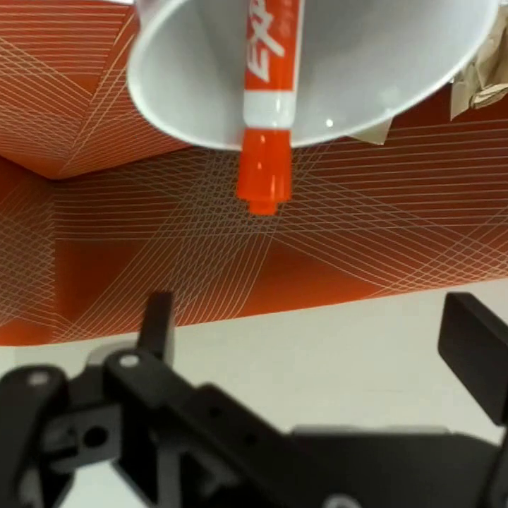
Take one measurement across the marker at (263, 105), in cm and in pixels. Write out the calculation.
Physical span ≈ 1.7 cm
Endpoints: (243, 104), (295, 108)
Apparent span = sqrt((295 - 243)^2 + (108 - 104)^2) = 52 px
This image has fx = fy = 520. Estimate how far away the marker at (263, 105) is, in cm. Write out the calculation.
Distance from the camera = focal length * physical span / apparent span = 520 * 1.7 / 52 = 17.0 cm
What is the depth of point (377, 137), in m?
0.918
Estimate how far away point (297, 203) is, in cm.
96.8
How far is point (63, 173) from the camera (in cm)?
107.8
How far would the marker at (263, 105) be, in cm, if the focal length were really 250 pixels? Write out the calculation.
Distance from the camera = focal length * physical span / apparent span = 250 * 1.7 / 52 = 8.2 cm
